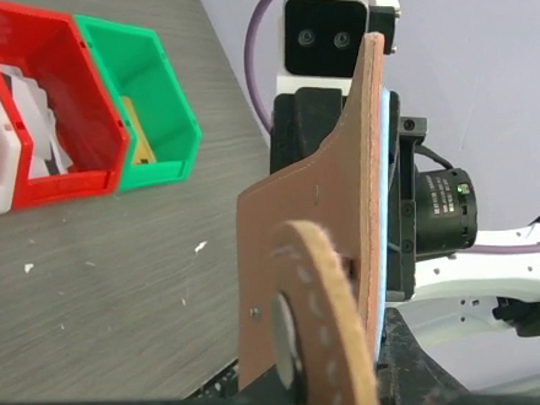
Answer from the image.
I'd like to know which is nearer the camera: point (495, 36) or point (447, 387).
point (447, 387)

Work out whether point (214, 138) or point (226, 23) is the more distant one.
point (226, 23)

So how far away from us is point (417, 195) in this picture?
331 millimetres

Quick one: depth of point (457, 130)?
833 millimetres

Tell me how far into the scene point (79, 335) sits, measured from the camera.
543 millimetres

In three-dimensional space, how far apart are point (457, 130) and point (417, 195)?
556 millimetres

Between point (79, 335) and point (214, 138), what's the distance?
398 millimetres

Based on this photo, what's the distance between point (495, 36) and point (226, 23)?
473 millimetres

